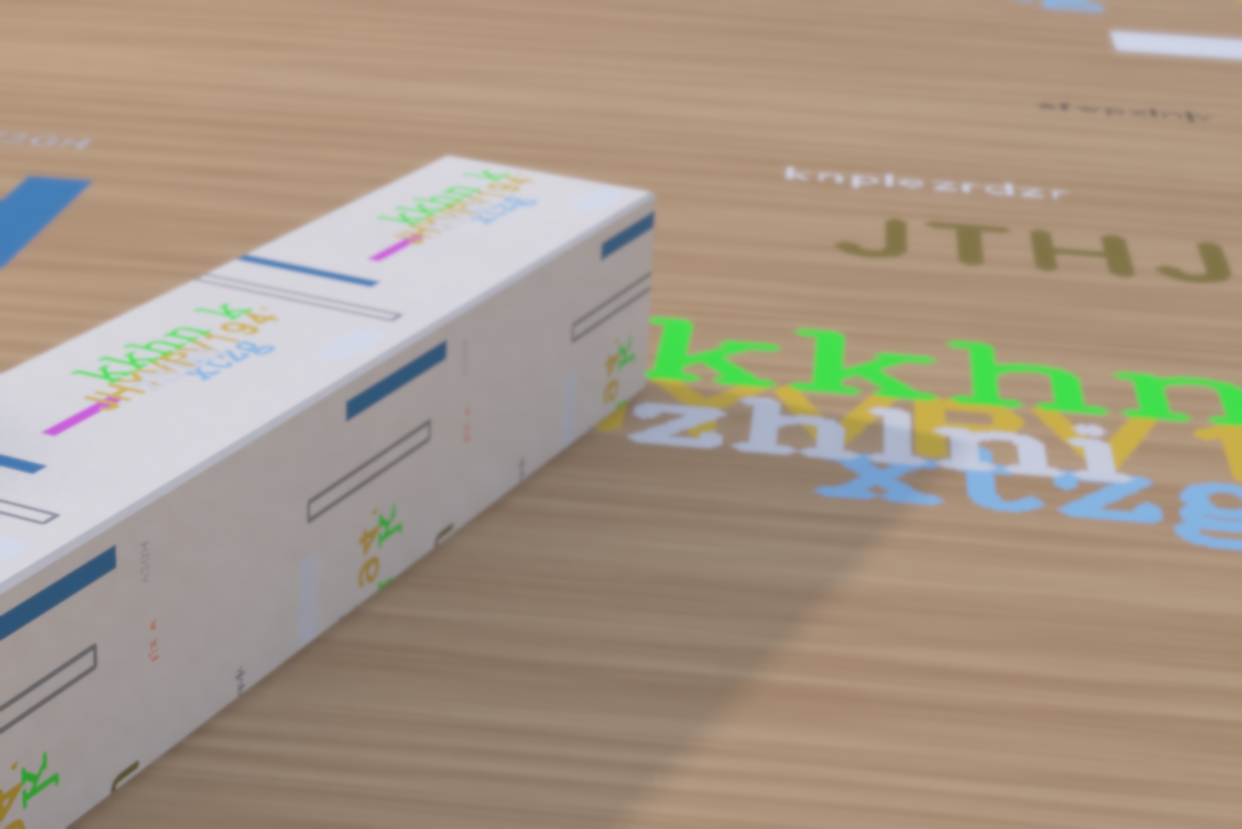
From the camera, pixel (334, 203) is more distant than pixel (587, 409) by 11.9 centimeters.
From the camera, pixel (441, 505) is more distant than pixel (11, 554) by 9.3 centimeters.
From the camera, pixel (138, 124) is more distant than pixel (1106, 802) by 27.4 centimeters.
The real-world distance between pixel (441, 505) and pixel (587, 409) is approximately 5.2 centimeters.
The segment joining pixel (11, 554) and pixel (334, 203) has a length of 26.5 centimeters.
The camera depth at pixel (42, 411) is 33.3 centimeters.
Between pixel (42, 411) and pixel (1106, 802), the distance is 14.9 centimeters.
